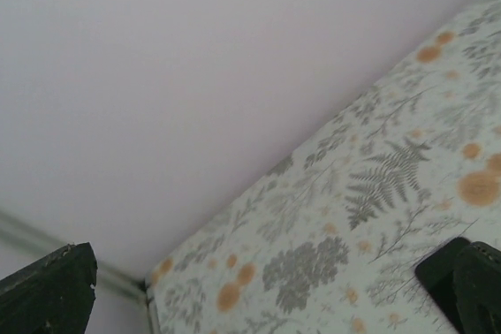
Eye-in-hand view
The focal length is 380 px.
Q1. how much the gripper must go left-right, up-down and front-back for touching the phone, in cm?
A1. right: 17.8 / down: 25.0 / forward: 24.4

